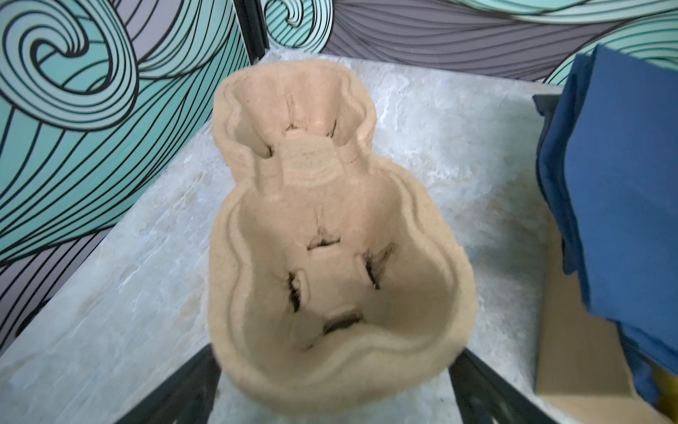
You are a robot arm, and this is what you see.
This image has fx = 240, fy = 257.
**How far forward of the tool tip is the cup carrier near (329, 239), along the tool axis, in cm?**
approx. 6.1 centimetres

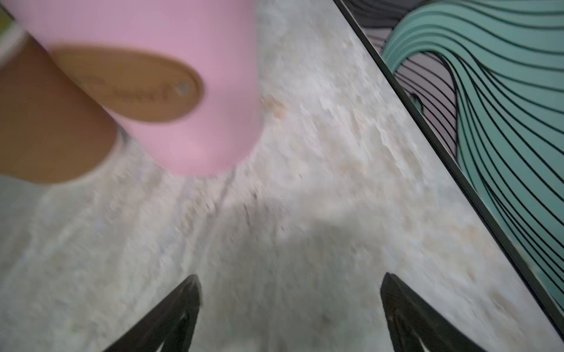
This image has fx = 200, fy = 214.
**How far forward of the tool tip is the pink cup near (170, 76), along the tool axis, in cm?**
approx. 3.3 centimetres

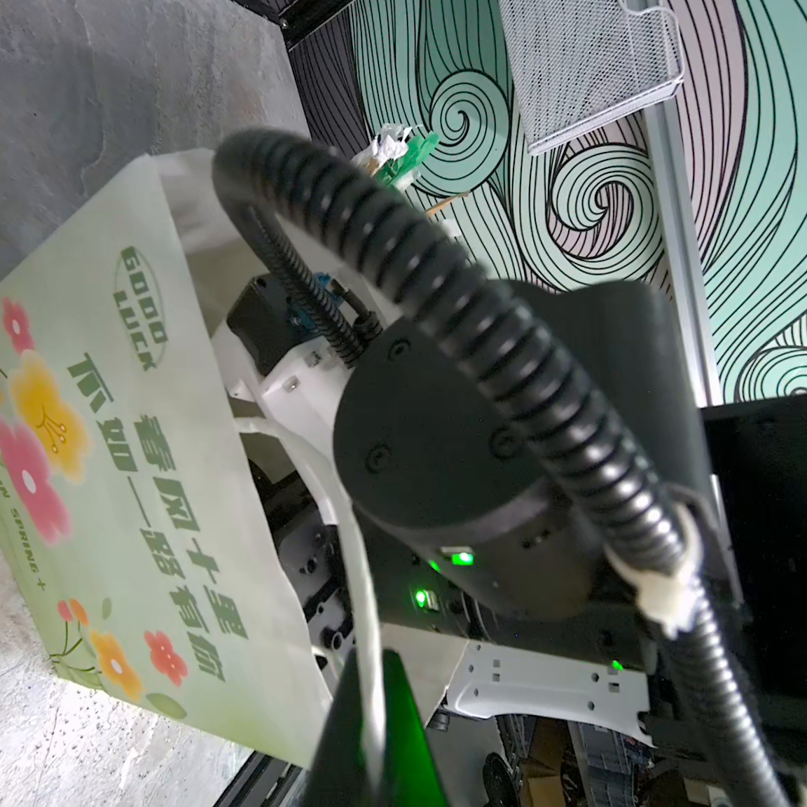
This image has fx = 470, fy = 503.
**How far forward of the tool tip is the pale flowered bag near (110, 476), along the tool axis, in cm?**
approx. 9.7 centimetres

